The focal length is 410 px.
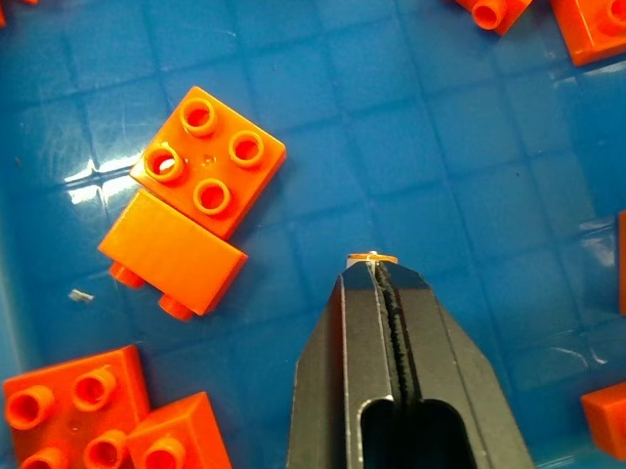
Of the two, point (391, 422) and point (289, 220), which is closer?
point (391, 422)

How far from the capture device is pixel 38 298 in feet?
0.39

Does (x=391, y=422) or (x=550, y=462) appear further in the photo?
(x=550, y=462)

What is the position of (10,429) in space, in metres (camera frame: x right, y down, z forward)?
(-0.080, 0.052, 0.106)

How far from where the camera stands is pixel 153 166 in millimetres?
111

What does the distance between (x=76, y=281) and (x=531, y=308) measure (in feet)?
0.46

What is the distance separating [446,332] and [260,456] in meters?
0.08

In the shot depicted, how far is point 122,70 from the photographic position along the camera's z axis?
12.8cm

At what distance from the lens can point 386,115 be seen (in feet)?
0.42

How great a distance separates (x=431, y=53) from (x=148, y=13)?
0.305 feet

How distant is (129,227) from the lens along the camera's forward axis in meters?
0.10

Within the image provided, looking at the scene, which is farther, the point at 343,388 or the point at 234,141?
the point at 234,141

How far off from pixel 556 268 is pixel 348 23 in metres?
0.10

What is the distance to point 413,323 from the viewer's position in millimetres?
70

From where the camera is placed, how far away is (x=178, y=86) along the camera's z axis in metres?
0.13

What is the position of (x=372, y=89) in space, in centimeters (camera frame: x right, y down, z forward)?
(1.9, -4.6, 12.9)

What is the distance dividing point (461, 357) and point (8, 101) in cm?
14.7

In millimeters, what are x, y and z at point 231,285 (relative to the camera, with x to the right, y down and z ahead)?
(-24, 15, 121)

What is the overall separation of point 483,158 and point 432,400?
92mm

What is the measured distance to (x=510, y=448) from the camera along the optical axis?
5.3 centimetres

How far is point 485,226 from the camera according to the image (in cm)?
12.6
